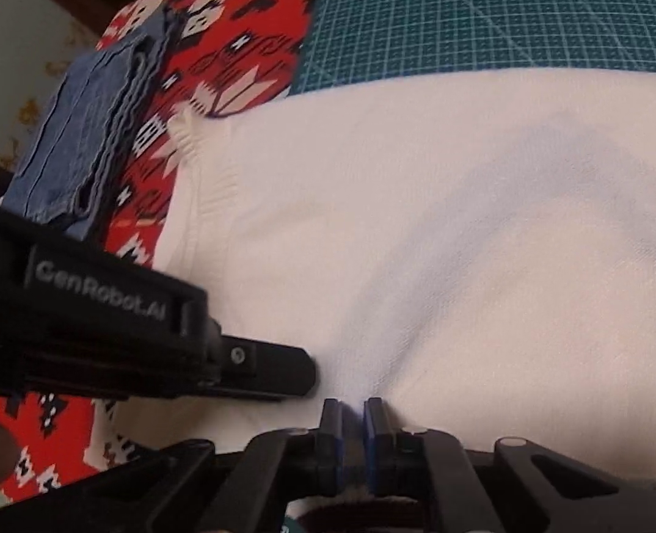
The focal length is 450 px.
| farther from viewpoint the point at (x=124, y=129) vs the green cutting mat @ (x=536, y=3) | the point at (x=124, y=129) |
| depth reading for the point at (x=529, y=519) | 6 cm |
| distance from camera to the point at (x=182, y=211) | 28 cm |
